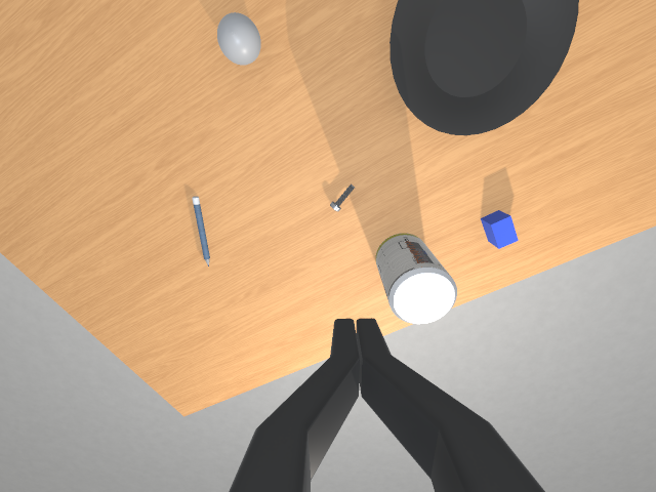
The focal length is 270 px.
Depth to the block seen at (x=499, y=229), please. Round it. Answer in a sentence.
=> From the lens, the block seen at (x=499, y=229) is about 35cm away.
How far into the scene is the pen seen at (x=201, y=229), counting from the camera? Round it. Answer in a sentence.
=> In camera coordinates, the pen seen at (x=201, y=229) has a depth of 37cm.
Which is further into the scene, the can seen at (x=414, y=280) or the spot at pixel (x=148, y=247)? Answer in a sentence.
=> Of the two, the can seen at (x=414, y=280) and the spot at pixel (x=148, y=247), the farther is the spot at pixel (x=148, y=247).
